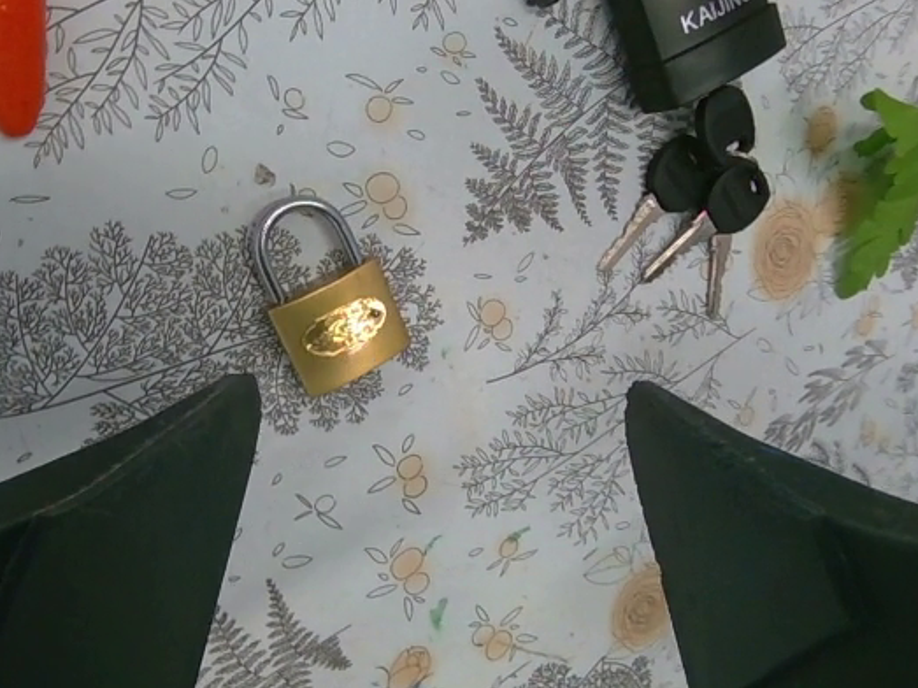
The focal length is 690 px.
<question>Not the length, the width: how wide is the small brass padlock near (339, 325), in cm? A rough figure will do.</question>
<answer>4 cm</answer>
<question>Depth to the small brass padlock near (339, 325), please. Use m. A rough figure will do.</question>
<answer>0.21 m</answer>
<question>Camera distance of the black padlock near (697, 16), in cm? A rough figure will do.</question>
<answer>23 cm</answer>
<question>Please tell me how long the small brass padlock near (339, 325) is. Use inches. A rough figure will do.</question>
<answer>2 in</answer>
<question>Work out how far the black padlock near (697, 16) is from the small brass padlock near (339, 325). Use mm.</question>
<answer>157 mm</answer>
